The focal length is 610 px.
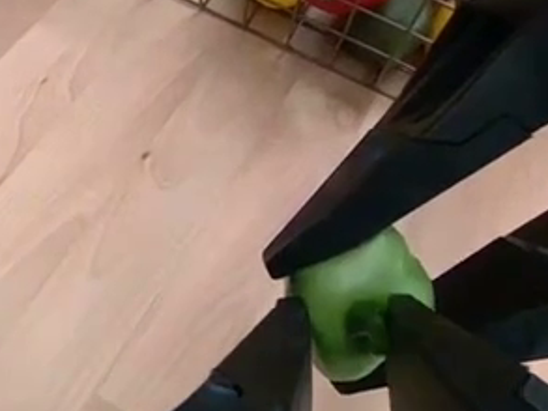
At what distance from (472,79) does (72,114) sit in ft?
0.875

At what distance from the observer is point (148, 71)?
353mm

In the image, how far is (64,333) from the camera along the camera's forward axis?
27.6cm

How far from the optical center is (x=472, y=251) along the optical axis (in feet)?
1.107

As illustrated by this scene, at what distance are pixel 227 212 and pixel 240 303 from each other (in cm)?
5.0

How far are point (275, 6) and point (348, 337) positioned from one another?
0.302m

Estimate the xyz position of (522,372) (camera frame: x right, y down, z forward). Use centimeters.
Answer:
(3.1, 2.1, 7.5)

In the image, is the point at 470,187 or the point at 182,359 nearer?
the point at 182,359

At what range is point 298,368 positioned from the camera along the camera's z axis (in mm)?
78

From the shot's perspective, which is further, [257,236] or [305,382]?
[257,236]

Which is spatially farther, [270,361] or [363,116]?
[363,116]

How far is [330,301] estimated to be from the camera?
0.375 feet

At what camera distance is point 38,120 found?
324mm

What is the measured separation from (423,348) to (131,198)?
25.0 cm

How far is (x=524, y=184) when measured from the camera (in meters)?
0.367

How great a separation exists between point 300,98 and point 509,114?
0.874 feet

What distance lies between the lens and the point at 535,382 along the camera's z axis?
72 millimetres

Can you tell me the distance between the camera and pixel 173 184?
322 mm

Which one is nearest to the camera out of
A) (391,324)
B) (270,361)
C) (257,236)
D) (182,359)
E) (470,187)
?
(270,361)

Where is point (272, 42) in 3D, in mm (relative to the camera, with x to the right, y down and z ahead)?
(-1, -100, 380)

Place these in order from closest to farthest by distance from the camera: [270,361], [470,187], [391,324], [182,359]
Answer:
[270,361] → [391,324] → [182,359] → [470,187]

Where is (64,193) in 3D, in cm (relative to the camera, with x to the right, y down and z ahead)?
(-10.5, -0.6, 30.8)

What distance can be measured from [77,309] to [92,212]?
5.1 cm
